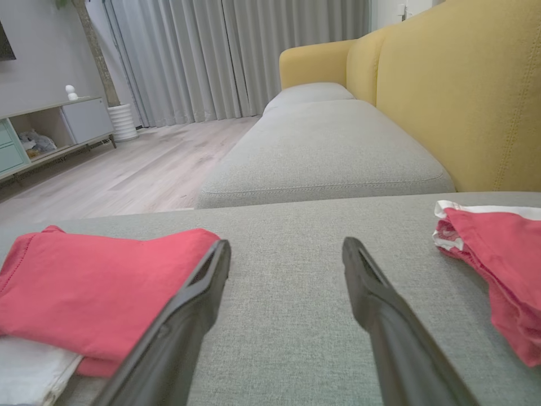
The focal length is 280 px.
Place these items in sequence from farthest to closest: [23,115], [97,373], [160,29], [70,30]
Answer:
[160,29] → [70,30] → [23,115] → [97,373]

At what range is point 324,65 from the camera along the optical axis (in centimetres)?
244.5

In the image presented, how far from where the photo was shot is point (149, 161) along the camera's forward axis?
221.0 cm

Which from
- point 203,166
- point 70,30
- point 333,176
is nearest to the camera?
point 333,176

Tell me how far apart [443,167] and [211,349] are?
0.58m

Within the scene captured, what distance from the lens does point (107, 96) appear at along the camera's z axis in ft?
9.84

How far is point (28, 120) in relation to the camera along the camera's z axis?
233.1 centimetres

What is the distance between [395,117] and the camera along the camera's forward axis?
1.03m

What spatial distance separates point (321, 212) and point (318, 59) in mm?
2453

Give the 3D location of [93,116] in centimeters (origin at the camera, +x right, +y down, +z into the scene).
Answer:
(-156.3, -76.1, 255.8)

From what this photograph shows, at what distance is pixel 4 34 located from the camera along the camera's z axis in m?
2.11

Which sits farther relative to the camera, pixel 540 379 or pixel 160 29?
pixel 160 29

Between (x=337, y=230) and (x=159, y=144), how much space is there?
276.5 centimetres

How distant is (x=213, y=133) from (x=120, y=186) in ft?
4.22

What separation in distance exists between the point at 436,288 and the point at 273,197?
15.29 inches

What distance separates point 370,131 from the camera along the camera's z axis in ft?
2.56

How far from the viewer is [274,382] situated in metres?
0.16

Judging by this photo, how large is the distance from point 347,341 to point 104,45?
4.09 metres

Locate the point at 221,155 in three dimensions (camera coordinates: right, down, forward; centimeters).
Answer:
(-36.3, -34.9, 211.0)

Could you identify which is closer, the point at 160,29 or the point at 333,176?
the point at 333,176

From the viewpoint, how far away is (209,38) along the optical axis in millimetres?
3265

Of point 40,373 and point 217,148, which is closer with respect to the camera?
point 40,373

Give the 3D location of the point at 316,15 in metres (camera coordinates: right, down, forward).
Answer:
(0.492, -1.968, 3.030)
